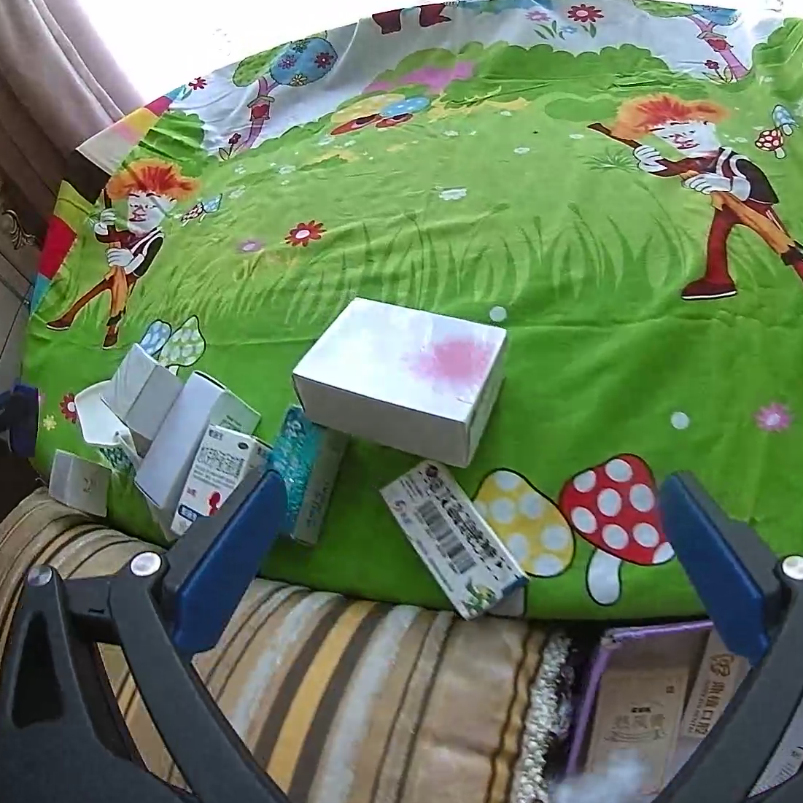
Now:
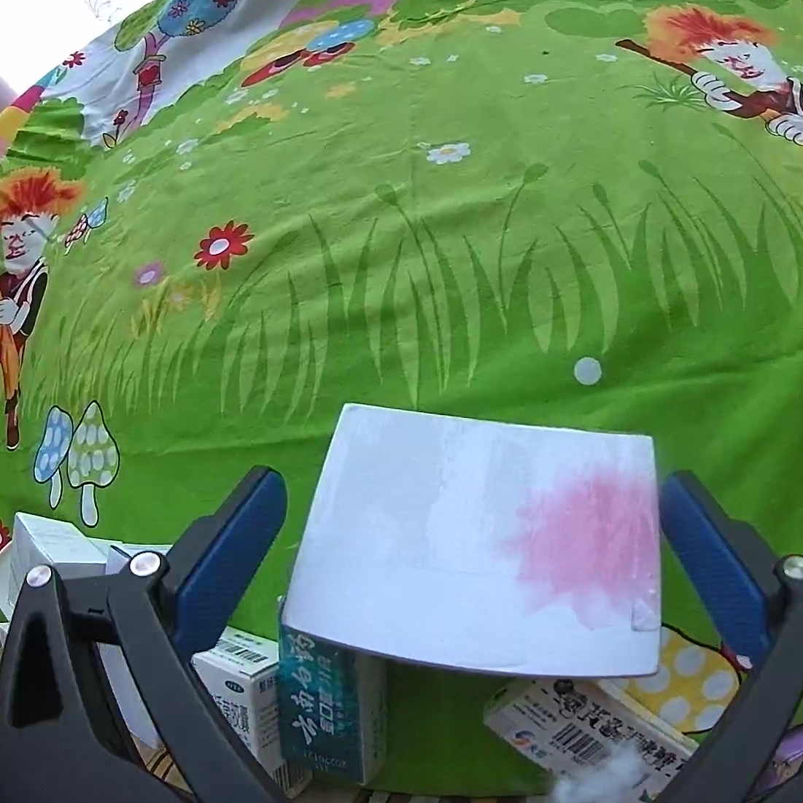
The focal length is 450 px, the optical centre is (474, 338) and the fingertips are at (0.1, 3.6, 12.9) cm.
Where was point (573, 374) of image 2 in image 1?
[489, 314]
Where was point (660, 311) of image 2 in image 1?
[552, 287]
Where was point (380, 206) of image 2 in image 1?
[405, 221]
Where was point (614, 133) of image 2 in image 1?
[559, 186]
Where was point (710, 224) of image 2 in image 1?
[607, 241]
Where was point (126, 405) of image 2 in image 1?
[219, 318]
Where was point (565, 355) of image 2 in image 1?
[487, 304]
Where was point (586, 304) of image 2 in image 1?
[507, 280]
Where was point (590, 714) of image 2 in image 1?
[443, 495]
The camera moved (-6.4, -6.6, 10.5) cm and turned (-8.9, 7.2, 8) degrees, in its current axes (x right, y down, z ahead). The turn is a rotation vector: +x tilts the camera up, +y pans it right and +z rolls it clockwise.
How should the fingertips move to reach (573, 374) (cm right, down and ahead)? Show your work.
Same point in image 1: (489, 314)
Lens distortion: small
With the camera's turn undone = (489, 314) rotated by (8.9, -7.2, -8) degrees = (424, 245)
Disparity in x = 424 - 573 = -149 px
Pixels from centre = 424 - 474 = -50 px
Depth = (focal length * move right - pixels from centre * move ahead) / disparity = (450 * (-6.4) - (-50) * 10.5) / (-149) = (-2880 - (-525)) / (-149) = -2355 / (-149) = 15.8 cm
Right of the camera = (x - centre x) * depth / focal length = (573 - 474) * 15.8 / 450 = 3.5 cm
Down from the camera = (y - centre y) * depth / focal length = (374 - 338) * 15.8 / 450 = 1.3 cm
Offset = (right, down, depth) - fingertips = (3.5, 1.3, 15.8) - (0.1, 3.6, 12.9) = (3.4, -2.3, 2.9) cm
Between the fingers? no
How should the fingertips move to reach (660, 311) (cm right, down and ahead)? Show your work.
Same point in image 1: (552, 287)
Lens distortion: small
With the camera's turn undone = (552, 287) rotated by (8.9, -7.2, -8) degrees = (483, 209)
Disparity in x = 483 - 660 = -177 px
Pixels from centre = 483 - 474 = 9 px
Depth = (focal length * move right - pixels from centre * move ahead) / disparity = (450 * (-6.4) - 9 * 10.5) / (-177) = (-2880 - 94.5) / (-177) = -2974.5 / (-177) = 16.8 cm
Right of the camera ≈ 7.4 cm
Down from the camera ≈ -1.1 cm
Offset = (right, down, depth) - fingertips = (7.4, -1.1, 16.8) - (0.1, 3.6, 12.9) = (7.3, -4.7, 3.9) cm
Between the fingers? no
